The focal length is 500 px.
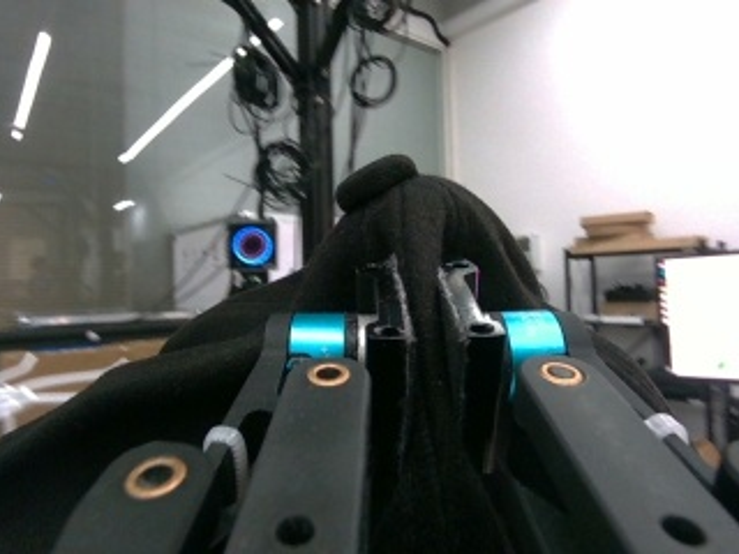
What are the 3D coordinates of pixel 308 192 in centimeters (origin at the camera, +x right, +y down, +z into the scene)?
(-16.8, -23.0, 136.8)

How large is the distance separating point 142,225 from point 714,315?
236.8cm

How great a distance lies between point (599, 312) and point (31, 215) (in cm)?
304.6

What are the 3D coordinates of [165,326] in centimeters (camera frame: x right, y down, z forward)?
(-52.2, 12.7, 127.0)

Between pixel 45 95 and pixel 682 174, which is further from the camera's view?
pixel 682 174

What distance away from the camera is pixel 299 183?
4.484ft

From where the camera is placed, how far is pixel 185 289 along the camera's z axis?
2471 mm

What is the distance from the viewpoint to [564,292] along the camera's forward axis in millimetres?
3182

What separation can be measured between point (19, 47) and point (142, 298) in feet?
4.081

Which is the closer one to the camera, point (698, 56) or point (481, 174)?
point (698, 56)

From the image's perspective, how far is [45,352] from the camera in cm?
110.4

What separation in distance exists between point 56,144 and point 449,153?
2641 mm

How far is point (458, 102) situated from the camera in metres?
3.896

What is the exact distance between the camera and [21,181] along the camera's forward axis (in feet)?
7.100

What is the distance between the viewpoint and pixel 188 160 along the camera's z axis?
103.52 inches

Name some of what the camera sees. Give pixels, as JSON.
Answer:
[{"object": "black cap", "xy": [414, 231]}]

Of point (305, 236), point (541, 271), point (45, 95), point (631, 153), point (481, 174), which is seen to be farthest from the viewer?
point (481, 174)

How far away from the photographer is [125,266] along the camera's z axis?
240.5 cm
